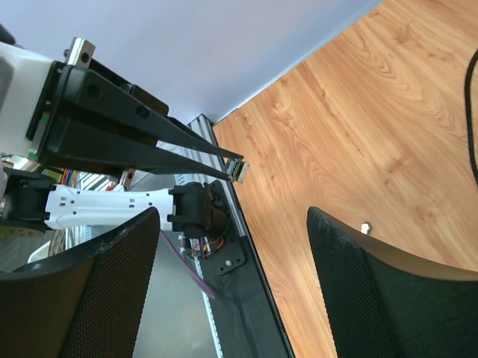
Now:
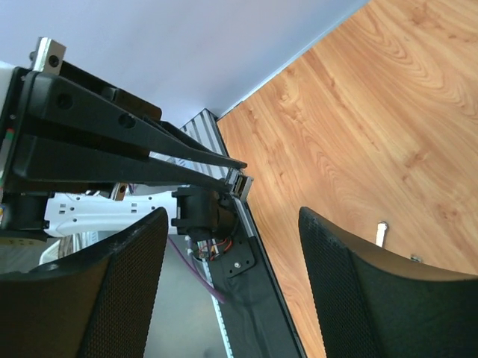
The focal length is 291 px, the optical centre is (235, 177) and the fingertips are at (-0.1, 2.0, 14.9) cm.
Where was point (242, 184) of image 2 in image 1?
[240, 168]
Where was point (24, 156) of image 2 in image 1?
[58, 135]
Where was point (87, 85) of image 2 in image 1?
[110, 79]
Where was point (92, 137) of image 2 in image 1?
[114, 122]
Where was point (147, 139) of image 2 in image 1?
[159, 128]
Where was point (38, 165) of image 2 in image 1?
[69, 143]
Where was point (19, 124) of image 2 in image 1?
[54, 109]
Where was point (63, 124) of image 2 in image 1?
[92, 108]
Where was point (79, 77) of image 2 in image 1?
[103, 71]
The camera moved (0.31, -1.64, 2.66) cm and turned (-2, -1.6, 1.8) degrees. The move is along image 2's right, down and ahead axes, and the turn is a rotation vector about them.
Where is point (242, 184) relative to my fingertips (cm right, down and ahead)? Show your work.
In image 1: (240, 168)
Lens distortion: small
With the camera's turn undone = (240, 168) rotated by (2, 1.6, -1.8) degrees = (248, 158)
Parallax in y = 158 − 184 = -26 px
Pixels from centre = 158 − 177 = -19 px
Depth = (focal length × move down − pixels from centre × move ahead) ÷ parallax = (291 × (-1.64) − (-19) × 2.66) ÷ (-26) = (-477.24 − (-50.54)) ÷ (-26) = -426.7 ÷ (-26) = 16.4 cm
Right of the camera = (x − centre x) × depth ÷ focal length = (242 − 235) × 16.4 ÷ 291 = 0.4 cm
Down from the camera = (y − centre y) × depth ÷ focal length = (184 − 177) × 16.4 ÷ 291 = 0.4 cm
From the fingertips = (right, down, depth) − fingertips = (0.4, 0.4, 16.4) − (-0.1, 2.0, 14.9) = (0.5, -1.6, 1.5) cm
Is that point where the fingertips would close? no
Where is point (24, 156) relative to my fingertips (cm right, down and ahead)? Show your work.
In image 1: (58, 135)
Lens distortion: small
With the camera's turn undone = (58, 135) rotated by (2, 1.6, -1.8) degrees = (67, 131)
Parallax in x = 67 − 24 = 43 px
Pixels from centre = 67 − 235 = -168 px
Depth = (focal length × move right − pixels from centre × move ahead) ÷ parallax = (291 × 0.31 − (-168) × 2.66) ÷ 43 = (90.21 − (-446.88)) ÷ 43 = 537.09 ÷ 43 = 12.5 cm
Right of the camera = (x − centre x) × depth ÷ focal length = (24 − 235) × 12.5 ÷ 291 = -9.1 cm
Down from the camera = (y − centre y) × depth ÷ focal length = (156 − 177) × 12.5 ÷ 291 = -0.9 cm
From the fingertips = (right, down, depth) − fingertips = (-9.1, -0.9, 12.5) − (-0.1, 2.0, 14.9) = (-9.0, -2.9, -2.4) cm
Is that point where the fingertips would close? no
